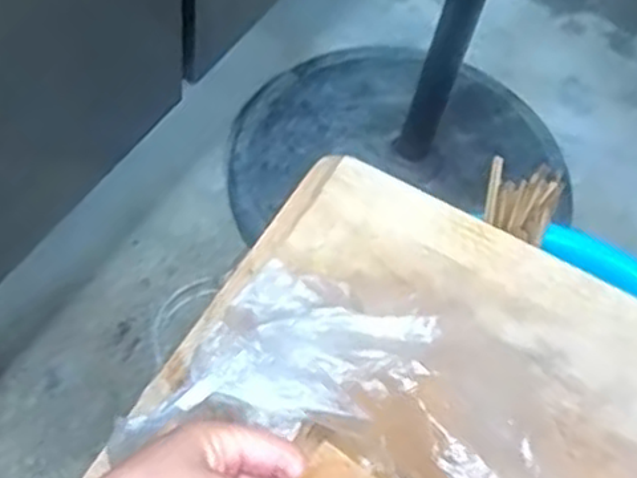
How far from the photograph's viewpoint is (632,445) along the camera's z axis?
538 millimetres

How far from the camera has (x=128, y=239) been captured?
1.00 meters

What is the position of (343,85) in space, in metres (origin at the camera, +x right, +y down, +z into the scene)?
(0.029, -0.192, 1.125)

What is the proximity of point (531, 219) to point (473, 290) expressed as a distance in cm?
7.5

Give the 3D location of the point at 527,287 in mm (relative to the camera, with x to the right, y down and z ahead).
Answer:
(142, 35, 594)

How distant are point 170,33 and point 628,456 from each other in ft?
1.71

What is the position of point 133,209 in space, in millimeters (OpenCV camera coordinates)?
(-221, -34, 1006)

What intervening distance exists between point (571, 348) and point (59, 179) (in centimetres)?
45.8

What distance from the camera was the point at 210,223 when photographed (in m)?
1.02

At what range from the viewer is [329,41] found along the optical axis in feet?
4.11

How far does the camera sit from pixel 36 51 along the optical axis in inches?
25.54

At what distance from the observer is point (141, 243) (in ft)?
3.28

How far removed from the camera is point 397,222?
0.61 metres

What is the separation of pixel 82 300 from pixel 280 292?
0.49 m

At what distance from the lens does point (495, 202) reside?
62.6 cm

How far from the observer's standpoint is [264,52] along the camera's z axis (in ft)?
3.95

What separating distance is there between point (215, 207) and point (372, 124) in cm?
22.0
